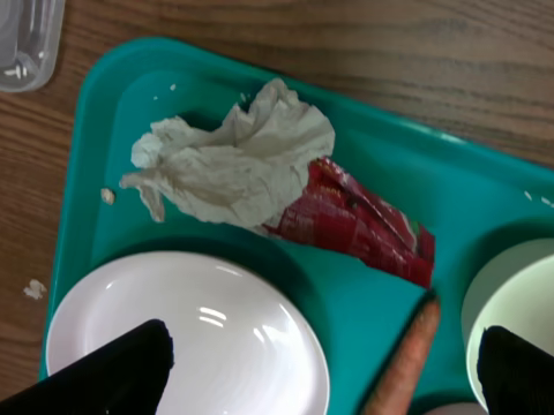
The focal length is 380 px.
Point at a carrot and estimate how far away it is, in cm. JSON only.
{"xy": [390, 398], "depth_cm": 24.1}
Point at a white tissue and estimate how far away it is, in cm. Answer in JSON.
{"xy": [229, 172], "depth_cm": 18.2}
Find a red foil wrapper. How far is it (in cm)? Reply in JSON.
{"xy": [339, 219], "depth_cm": 21.3}
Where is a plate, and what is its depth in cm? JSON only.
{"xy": [249, 369], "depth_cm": 25.7}
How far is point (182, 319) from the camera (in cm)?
24.9
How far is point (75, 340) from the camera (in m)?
0.250
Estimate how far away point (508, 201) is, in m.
0.225
